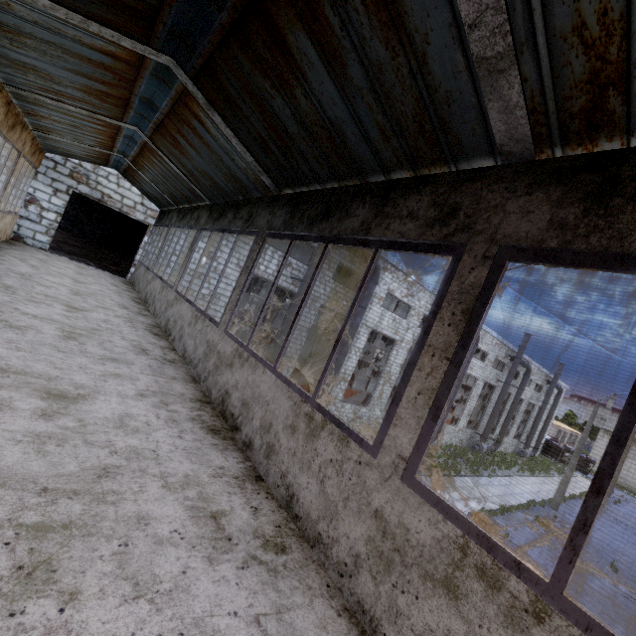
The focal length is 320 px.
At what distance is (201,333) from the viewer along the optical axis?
5012 millimetres

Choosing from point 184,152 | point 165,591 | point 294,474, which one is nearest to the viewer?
point 165,591

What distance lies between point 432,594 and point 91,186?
1354 cm

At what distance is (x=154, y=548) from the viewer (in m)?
1.74

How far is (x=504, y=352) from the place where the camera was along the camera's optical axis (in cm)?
3216

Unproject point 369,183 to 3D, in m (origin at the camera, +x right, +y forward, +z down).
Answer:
(0.49, 3.05, -1.29)

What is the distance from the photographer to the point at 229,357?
406 cm

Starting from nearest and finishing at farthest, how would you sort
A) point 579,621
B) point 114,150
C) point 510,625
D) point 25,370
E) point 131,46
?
1. point 579,621
2. point 510,625
3. point 25,370
4. point 131,46
5. point 114,150

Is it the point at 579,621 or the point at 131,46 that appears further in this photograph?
the point at 131,46

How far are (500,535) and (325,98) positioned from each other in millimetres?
19438

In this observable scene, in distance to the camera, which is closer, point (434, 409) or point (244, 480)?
point (434, 409)

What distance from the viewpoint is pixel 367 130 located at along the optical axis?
8.42 ft

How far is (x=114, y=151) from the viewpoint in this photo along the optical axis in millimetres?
8219

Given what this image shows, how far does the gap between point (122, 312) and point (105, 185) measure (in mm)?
6871

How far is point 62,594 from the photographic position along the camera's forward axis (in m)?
1.35

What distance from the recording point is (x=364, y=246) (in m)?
2.82

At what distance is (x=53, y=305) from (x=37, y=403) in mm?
3482

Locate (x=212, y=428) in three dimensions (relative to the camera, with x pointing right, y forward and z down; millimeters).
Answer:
(-1112, 3342, 1164)

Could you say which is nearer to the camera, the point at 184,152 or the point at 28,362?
the point at 28,362

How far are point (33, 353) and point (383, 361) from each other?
21.4 metres

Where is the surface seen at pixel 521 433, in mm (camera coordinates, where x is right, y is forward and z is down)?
(26521, 41500, 15109)

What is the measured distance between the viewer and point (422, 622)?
1599 millimetres

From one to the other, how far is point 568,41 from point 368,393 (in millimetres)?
21444
